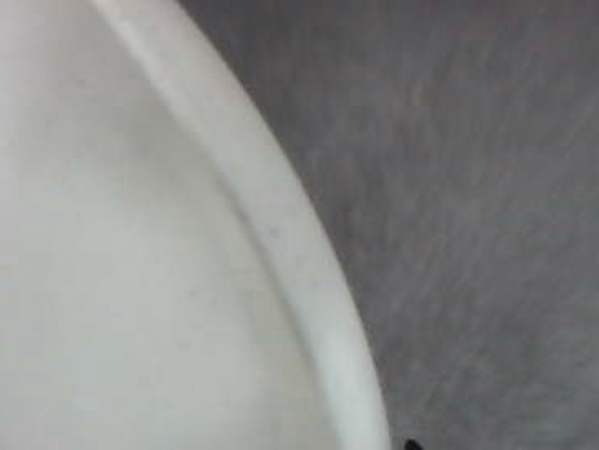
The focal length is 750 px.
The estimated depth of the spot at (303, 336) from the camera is 8.9 cm.
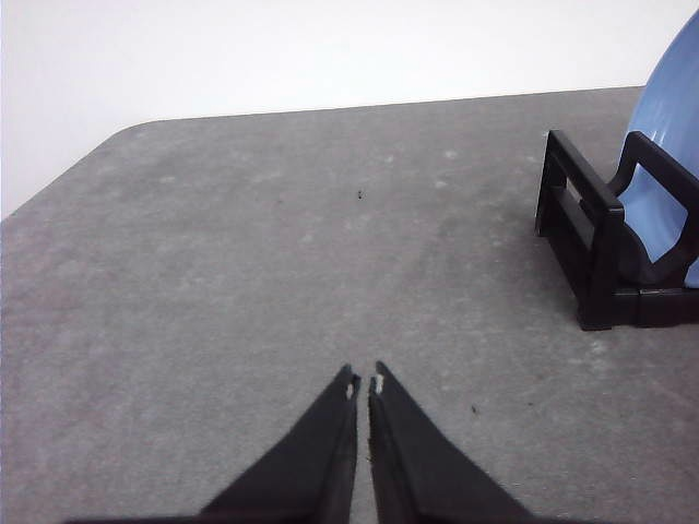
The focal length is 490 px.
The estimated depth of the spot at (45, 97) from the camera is 70.9 cm.
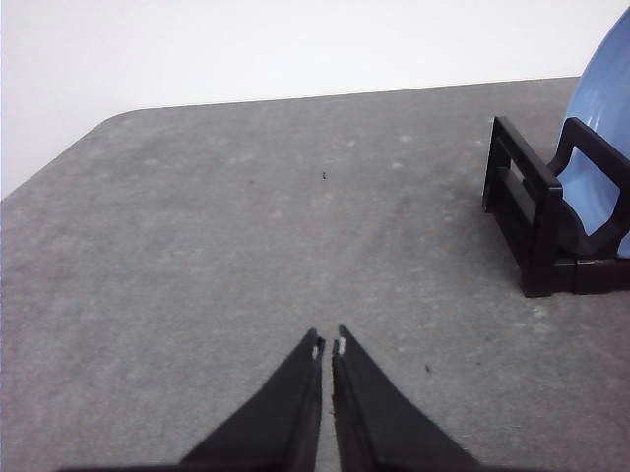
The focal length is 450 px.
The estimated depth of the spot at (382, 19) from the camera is 63.5 cm.
